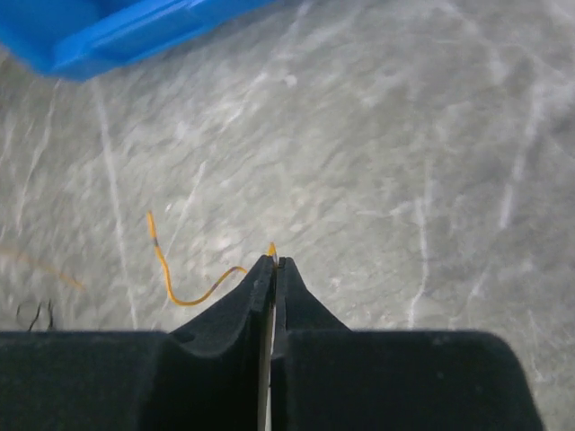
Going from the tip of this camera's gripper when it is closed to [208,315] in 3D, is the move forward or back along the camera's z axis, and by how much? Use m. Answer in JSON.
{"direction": "back", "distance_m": 0.061}

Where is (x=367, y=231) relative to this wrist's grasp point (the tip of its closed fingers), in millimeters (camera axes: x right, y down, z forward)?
(56, -8, 100)

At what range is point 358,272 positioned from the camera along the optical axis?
0.255 m

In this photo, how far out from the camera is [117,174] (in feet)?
1.001

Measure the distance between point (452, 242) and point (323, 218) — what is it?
8.0cm

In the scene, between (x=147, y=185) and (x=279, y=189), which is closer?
(x=279, y=189)

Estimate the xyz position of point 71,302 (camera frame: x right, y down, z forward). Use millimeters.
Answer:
(-189, 76, 340)

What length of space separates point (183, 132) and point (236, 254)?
9.6cm

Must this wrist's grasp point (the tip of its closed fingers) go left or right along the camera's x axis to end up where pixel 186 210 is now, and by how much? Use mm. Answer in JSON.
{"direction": "left", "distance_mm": 70}

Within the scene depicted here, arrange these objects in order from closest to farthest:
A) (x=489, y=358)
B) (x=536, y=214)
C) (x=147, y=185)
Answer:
(x=489, y=358)
(x=536, y=214)
(x=147, y=185)

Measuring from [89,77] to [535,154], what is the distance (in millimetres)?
285

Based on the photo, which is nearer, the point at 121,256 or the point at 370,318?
the point at 370,318

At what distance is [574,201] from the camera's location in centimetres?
21.1

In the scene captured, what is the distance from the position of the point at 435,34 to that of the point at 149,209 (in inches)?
9.02

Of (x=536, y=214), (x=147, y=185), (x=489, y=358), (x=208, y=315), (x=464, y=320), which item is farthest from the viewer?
(x=147, y=185)

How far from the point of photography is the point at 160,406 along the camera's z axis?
0.034 metres

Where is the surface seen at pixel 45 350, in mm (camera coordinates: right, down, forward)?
(-20, 11, 32)

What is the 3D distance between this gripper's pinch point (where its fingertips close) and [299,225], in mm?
115

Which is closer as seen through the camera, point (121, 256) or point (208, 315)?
point (208, 315)

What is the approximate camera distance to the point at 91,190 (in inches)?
12.41

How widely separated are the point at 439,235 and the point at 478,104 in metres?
0.079

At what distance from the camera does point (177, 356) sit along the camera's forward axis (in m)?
0.038

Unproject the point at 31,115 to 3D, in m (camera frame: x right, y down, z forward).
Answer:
(-0.214, -0.084, 0.324)

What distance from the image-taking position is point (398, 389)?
30mm

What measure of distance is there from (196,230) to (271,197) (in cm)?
6.6

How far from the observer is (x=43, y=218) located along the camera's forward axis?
0.336 metres

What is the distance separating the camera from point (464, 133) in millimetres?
224
